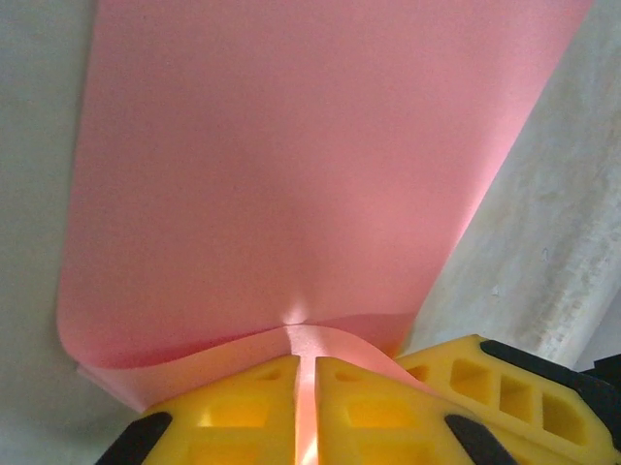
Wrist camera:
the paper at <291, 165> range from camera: 69 millimetres
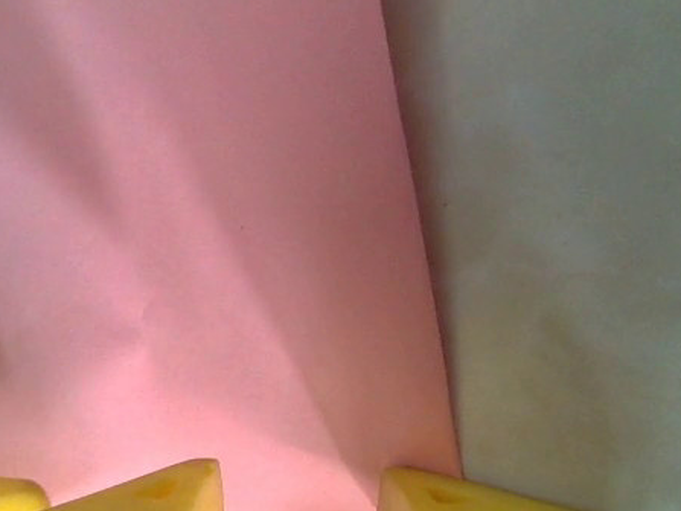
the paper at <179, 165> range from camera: 98 millimetres
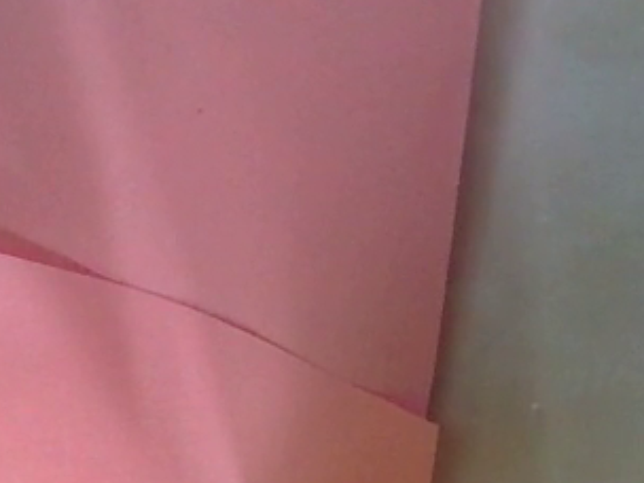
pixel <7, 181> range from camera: 110 millimetres
